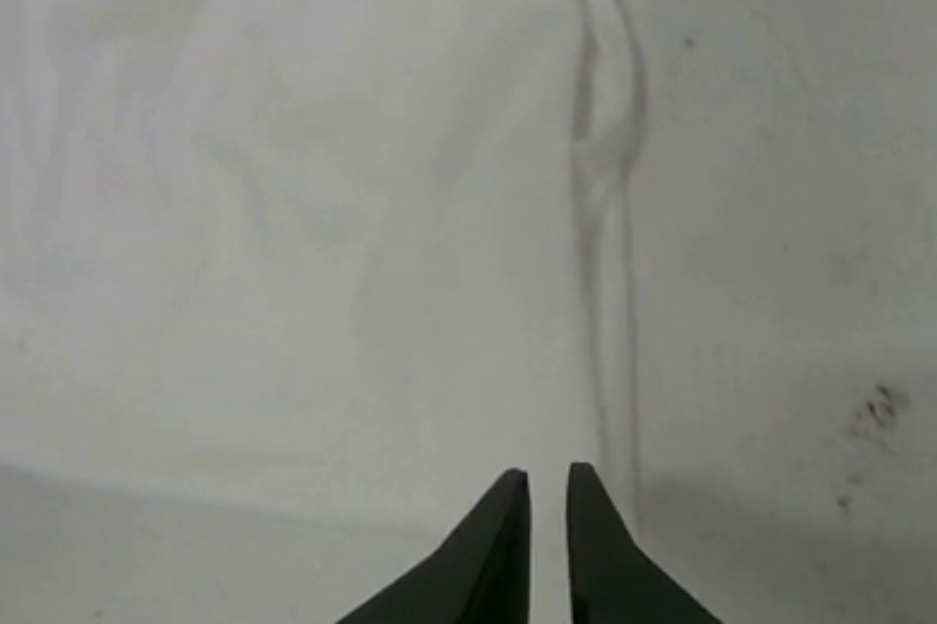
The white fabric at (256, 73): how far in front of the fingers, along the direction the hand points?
134 mm.
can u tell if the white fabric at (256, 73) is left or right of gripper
Left.
